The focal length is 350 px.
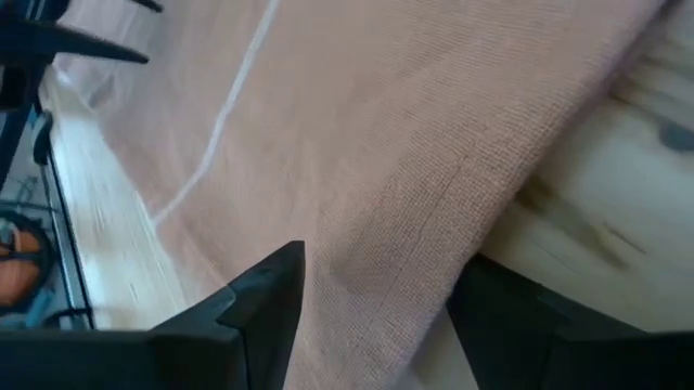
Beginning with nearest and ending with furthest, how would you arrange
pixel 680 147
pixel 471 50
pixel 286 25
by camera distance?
pixel 680 147 → pixel 471 50 → pixel 286 25

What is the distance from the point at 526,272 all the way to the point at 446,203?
2.5 centimetres

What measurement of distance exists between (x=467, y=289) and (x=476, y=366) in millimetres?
18

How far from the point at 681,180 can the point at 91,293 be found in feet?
0.925

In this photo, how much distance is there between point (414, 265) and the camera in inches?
3.78

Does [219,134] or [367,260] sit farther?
[219,134]

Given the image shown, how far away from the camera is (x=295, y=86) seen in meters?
0.141

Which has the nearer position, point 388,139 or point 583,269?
point 583,269

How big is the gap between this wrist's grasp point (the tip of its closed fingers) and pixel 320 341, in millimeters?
34

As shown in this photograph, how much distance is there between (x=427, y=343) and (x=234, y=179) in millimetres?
103

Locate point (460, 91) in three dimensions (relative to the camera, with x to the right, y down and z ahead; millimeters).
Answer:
(32, -29, 97)

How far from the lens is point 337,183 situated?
11.7 centimetres

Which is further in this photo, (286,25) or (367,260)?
(286,25)

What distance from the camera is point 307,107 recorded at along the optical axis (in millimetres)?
136

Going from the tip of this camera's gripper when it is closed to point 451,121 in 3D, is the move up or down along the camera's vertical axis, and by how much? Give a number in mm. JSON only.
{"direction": "up", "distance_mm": 39}

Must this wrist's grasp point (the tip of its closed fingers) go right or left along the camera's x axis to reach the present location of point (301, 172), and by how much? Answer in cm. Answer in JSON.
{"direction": "left", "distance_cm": 2.7}

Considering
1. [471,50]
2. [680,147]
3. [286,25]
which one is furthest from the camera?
[286,25]

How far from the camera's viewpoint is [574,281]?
3.11 inches

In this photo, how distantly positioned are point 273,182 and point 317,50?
0.178ft

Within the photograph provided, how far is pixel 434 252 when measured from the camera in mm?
93

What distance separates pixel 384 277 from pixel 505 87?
6.0 centimetres

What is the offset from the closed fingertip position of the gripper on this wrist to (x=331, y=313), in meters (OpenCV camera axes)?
(-0.015, 0.018, 0.001)

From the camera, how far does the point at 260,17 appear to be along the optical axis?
157 mm

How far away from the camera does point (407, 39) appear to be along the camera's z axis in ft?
0.371

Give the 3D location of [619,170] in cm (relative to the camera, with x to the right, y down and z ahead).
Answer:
(6.0, -0.6, 7.7)

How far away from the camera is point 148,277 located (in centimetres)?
18.3

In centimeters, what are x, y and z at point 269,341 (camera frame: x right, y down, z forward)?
(-1.5, 2.9, 6.9)
